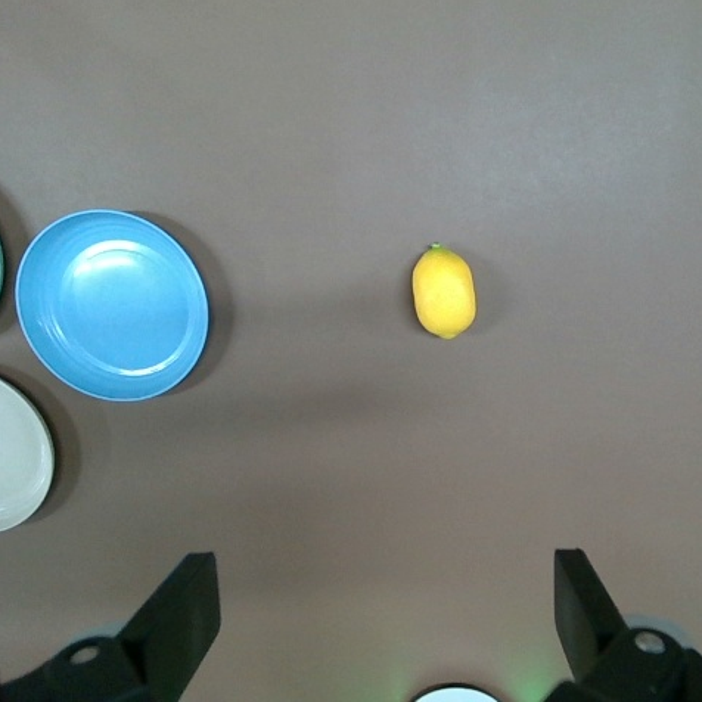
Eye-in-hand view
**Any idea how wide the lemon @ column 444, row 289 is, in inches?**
Approx. 2.4 inches

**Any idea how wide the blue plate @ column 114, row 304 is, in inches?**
Approx. 7.7 inches

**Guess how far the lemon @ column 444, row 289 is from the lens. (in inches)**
Approx. 20.7 inches

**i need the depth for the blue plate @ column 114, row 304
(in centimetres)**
Approx. 58.8 centimetres

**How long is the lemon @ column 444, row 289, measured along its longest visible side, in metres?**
Approx. 0.087 metres

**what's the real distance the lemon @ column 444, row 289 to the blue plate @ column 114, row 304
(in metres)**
Approx. 0.345 metres

